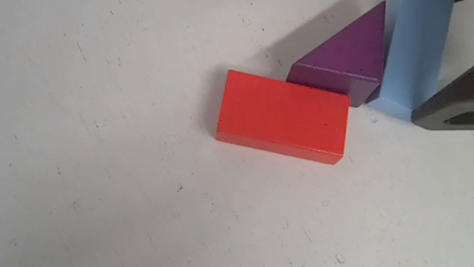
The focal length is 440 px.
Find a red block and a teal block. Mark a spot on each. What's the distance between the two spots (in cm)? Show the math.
Red block: at (280, 117), depth ≈ 20.1 cm
Teal block: at (423, 17), depth ≈ 21.4 cm
Difference across the image ≈ 8.6 cm
Depth difference = 21.4 - 20.1 = 1.3 cm
Total distance = √(difference across the image² + depth difference²) = √(8.6² + 1.3²) = 8.7 cm
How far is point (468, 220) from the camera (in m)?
0.210
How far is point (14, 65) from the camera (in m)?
0.216
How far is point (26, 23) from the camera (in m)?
0.222
